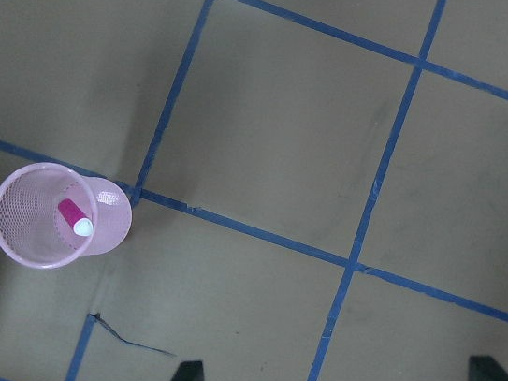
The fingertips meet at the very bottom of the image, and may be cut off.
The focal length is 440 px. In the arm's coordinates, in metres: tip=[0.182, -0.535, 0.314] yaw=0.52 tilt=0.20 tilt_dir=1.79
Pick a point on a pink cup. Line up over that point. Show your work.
Pink cup: at (38, 239)
Going straight down, the gripper lands at: (297, 287)
Gap right in the picture ~ -0.250 m
Gap up in the picture ~ 0.059 m
Picture right, in the arm's axes = (cos(yaw), sin(yaw)) = (cos(0.52), sin(0.52)) = (0.868, 0.497)
Picture up, in the arm's axes = (-sin(yaw), cos(yaw)) = (-0.497, 0.868)
Move = gap right * picture right + gap up * picture up = -0.250 * (0.868, 0.497) + 0.059 * (-0.497, 0.868) = (-0.246, -0.073) m
Target = tip + move = (0.182, -0.535) + (-0.246, -0.073) = (-0.064, -0.608) m
Distance to move = sqrt((-0.246)**2 + (-0.073)**2) = 0.257 m
Lined up before moving (within 0.02 m)? 0.257 >= 0.02, so no
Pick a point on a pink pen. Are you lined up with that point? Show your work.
Pink pen: at (76, 218)
Going straight down, the gripper lands at: (297, 287)
Gap right in the picture ~ -0.192 m
Gap up in the picture ~ 0.074 m
Picture right, in the arm's axes = (cos(yaw), sin(yaw)) = (cos(0.52), sin(0.52)) = (0.868, 0.497)
Picture up, in the arm's axes = (-sin(yaw), cos(yaw)) = (-0.497, 0.868)
Move = gap right * picture right + gap up * picture up = -0.192 * (0.868, 0.497) + 0.074 * (-0.497, 0.868) = (-0.203, -0.031) m
Target = tip + move = (0.182, -0.535) + (-0.203, -0.031) = (-0.021, -0.566) m
Distance to move = sqrt((-0.203)**2 + (-0.031)**2) = 0.205 m
Lined up (within 0.02 m)? 0.205 >= 0.02, so no
